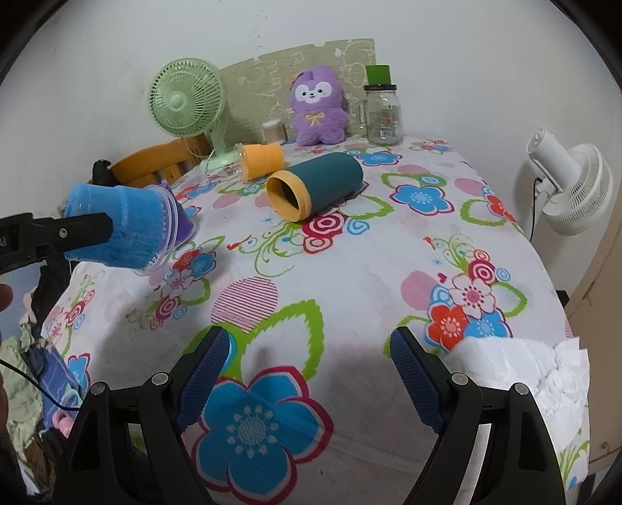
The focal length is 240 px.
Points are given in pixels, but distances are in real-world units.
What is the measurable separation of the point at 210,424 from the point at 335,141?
0.580 meters

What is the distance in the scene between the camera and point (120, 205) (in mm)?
120

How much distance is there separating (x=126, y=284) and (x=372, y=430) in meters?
0.318

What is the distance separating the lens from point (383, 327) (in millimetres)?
152

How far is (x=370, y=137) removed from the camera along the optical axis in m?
0.468

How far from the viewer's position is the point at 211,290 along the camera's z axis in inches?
8.28

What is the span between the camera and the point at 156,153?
2.301 feet

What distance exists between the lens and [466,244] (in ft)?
0.637

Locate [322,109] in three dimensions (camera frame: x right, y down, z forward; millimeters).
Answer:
(31, -368, 476)

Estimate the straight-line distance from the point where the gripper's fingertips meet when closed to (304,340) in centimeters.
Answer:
3.1

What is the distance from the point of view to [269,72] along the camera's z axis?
50.3 cm

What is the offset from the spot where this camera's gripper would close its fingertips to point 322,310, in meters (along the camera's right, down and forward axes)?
(0.009, -0.004, 0.044)

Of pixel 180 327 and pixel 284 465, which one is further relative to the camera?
pixel 180 327

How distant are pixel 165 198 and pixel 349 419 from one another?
0.652 feet

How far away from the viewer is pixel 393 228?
0.755 ft

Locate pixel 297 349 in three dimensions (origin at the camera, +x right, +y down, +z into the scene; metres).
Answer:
(-0.007, 0.055, 0.152)

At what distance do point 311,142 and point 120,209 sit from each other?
1.675 feet

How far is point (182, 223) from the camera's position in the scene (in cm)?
27.8

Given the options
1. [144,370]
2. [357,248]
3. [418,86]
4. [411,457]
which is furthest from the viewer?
[418,86]

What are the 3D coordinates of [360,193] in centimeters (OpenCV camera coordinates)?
(6.7, -9.6, 30.0)

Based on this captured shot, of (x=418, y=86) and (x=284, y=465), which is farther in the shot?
(x=418, y=86)

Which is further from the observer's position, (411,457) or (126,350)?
(126,350)

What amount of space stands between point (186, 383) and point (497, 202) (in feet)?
1.205

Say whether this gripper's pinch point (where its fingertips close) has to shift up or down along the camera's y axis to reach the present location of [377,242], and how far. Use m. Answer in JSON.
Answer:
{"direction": "up", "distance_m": 0.059}

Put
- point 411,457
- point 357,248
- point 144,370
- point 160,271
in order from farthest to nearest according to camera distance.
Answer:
point 160,271, point 357,248, point 144,370, point 411,457

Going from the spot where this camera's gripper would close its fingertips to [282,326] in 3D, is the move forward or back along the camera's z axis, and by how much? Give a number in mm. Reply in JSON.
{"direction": "forward", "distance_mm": 38}

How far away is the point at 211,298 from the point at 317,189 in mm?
154
